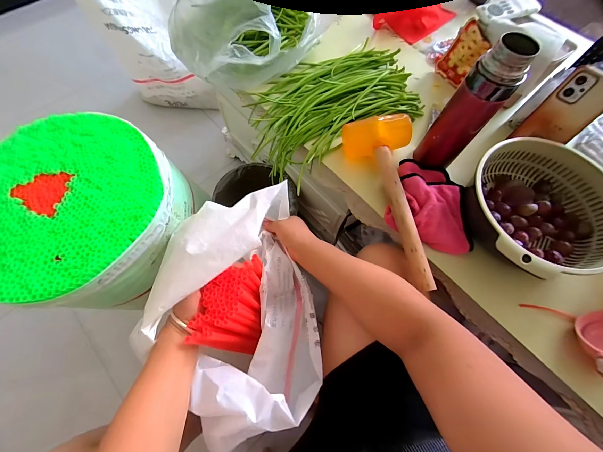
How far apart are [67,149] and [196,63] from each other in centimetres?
28.2

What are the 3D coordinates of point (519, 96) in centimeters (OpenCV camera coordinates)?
(44.7, -26.6, 53.1)

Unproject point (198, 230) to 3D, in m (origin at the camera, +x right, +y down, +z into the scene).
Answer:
(-0.149, 0.007, 0.374)

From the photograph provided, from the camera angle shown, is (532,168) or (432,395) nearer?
(432,395)

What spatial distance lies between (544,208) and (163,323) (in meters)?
0.635

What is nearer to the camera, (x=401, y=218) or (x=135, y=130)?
(x=401, y=218)

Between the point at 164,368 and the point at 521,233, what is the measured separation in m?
0.563

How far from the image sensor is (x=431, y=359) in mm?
279

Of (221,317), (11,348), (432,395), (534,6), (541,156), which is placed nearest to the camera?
(432,395)

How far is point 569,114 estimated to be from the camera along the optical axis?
0.433 meters

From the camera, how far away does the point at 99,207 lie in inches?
16.24

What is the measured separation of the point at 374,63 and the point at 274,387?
2.172 feet

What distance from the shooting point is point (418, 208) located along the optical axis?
1.400 ft

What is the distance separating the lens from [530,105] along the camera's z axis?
0.493m

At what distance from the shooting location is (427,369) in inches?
11.13

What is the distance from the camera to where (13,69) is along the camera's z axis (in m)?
1.510

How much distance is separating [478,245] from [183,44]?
67.6cm

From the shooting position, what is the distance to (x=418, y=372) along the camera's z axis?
0.298m

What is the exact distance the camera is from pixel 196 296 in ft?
1.276

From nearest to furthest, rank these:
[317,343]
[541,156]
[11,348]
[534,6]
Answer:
[317,343] → [541,156] → [534,6] → [11,348]

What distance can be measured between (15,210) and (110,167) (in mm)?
152

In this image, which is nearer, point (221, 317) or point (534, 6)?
point (221, 317)

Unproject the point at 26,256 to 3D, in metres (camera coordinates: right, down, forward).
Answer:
(-0.401, 0.044, 0.379)
